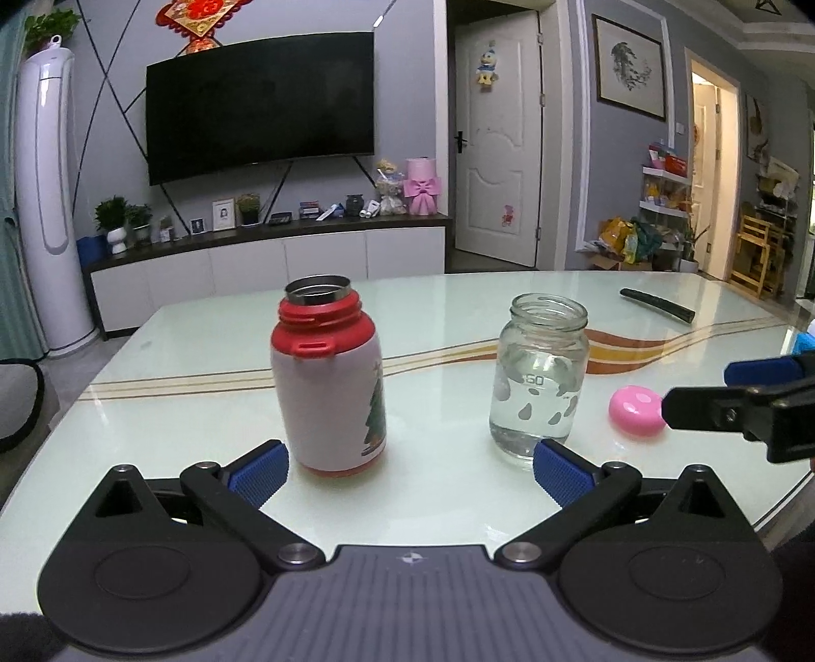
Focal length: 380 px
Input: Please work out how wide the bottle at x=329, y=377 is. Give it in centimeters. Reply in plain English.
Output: The real width of the bottle at x=329, y=377 is roughly 7.1 cm.
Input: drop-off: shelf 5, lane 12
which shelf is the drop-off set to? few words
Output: shelf 5
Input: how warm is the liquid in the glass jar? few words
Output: Can't tell from a photo.
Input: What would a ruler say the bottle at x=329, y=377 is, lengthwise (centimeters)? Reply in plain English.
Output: A ruler laid along the bottle at x=329, y=377 would read about 13.8 cm.
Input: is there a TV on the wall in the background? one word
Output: Yes
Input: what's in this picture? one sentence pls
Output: A black gripper with blue pads faces a glossy white table holding a red and white container, a clear glass jar with liquid in it and a round pink object, with a living room behind.
